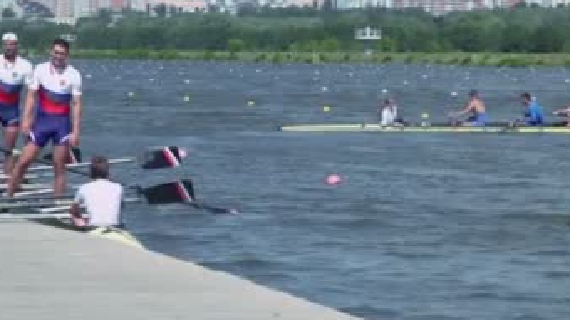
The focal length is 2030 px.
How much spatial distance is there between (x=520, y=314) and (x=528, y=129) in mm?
26518

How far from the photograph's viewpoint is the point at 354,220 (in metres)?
24.5

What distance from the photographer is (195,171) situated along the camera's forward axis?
33991mm

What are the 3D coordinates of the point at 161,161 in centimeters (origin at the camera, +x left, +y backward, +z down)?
(121, -1997, 2)

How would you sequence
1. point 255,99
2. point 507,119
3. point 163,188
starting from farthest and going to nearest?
point 255,99
point 507,119
point 163,188

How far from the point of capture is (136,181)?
3086cm

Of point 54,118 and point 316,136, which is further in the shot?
point 316,136

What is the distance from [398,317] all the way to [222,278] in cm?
255

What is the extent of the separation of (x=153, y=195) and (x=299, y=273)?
153 cm

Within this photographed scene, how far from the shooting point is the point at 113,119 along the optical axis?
54303 mm

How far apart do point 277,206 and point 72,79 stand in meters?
9.67

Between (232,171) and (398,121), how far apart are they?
33.5 ft

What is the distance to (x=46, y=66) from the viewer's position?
681 inches

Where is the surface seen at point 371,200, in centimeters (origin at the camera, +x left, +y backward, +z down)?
(-117, -2744, 54)

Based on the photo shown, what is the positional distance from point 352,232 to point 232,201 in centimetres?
474

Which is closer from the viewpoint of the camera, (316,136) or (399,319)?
(399,319)

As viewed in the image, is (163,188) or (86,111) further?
(86,111)

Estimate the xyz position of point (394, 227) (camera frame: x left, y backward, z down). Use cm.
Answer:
(-128, -2357, 78)

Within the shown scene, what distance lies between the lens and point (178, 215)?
24.3m

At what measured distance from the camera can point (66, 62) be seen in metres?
17.3

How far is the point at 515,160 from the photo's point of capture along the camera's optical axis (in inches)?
1439

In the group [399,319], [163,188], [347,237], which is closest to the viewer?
[399,319]

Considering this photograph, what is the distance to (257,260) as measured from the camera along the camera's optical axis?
1993cm
